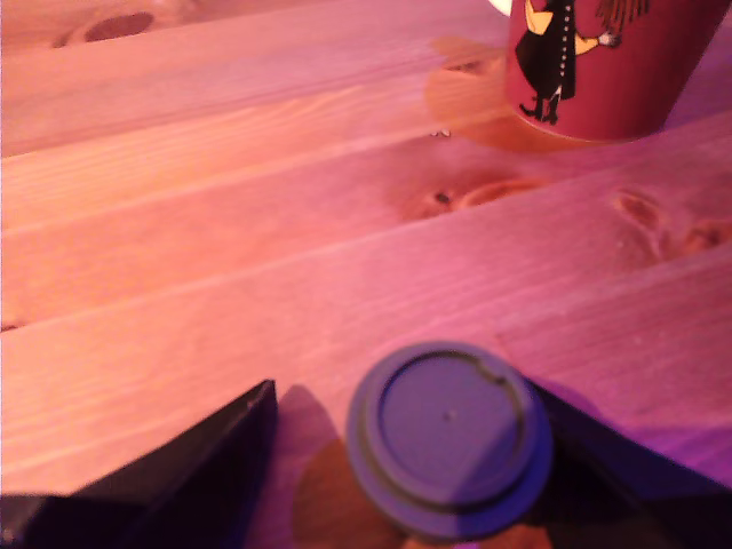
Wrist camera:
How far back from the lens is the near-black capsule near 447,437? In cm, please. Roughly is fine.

9 cm

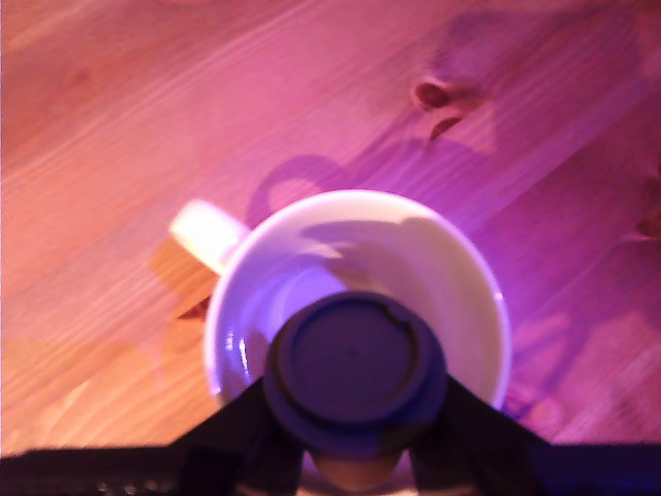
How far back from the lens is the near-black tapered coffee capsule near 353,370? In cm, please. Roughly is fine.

8 cm

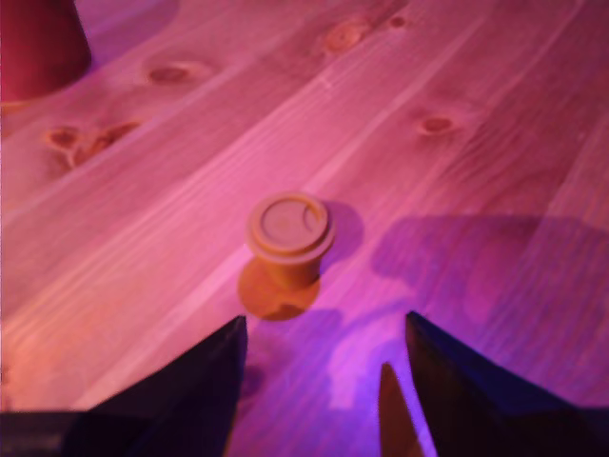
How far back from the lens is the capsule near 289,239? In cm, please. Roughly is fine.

14 cm

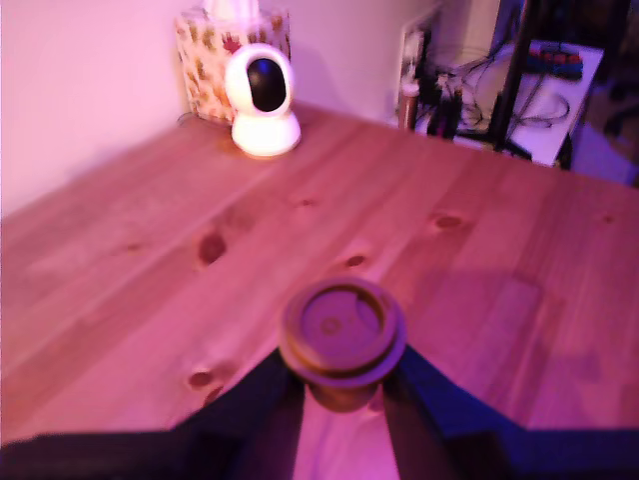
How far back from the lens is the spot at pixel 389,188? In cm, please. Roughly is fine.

49 cm

